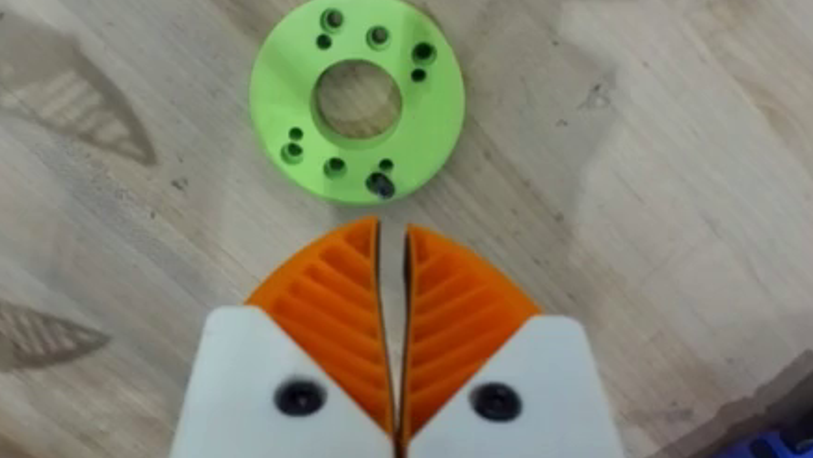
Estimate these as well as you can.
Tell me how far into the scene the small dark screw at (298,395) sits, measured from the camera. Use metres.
In camera coordinates, the small dark screw at (298,395) has a depth of 0.141m.
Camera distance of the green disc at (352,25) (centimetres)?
The green disc at (352,25) lies at roughly 26.6cm from the camera.
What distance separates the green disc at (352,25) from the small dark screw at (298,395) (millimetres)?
The green disc at (352,25) and the small dark screw at (298,395) sit about 169mm from each other.
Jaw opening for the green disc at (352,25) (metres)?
The physical width of the green disc at (352,25) comes out to 0.087m.
